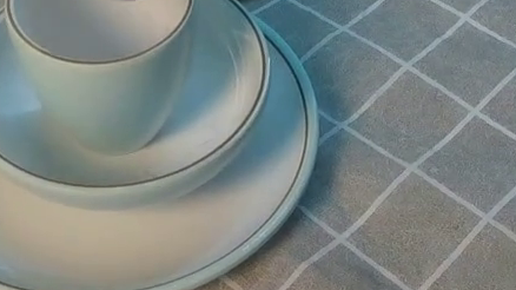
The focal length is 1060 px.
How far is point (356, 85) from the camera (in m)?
0.50
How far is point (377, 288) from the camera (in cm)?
42.2
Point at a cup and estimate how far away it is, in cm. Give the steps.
Location: (104, 46)
Edge pixels: (20, 63), (190, 40)
Span in the image = √((190 - 20)² + (63 - 40)²) = 172 px
Actual span ≈ 6.4 cm
Distance from the camera = focal length · actual span / span in the image = 1060 · 6.4 / 172 = 39.4 cm
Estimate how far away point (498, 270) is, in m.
0.43
